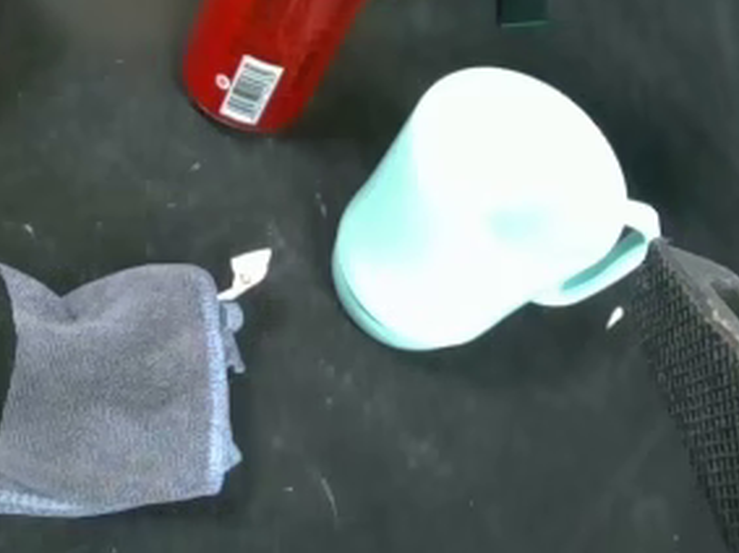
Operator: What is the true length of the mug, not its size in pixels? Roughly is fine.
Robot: 112 mm
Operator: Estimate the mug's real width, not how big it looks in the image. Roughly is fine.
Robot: 78 mm
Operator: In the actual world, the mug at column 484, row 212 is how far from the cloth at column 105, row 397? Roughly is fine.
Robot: 135 mm
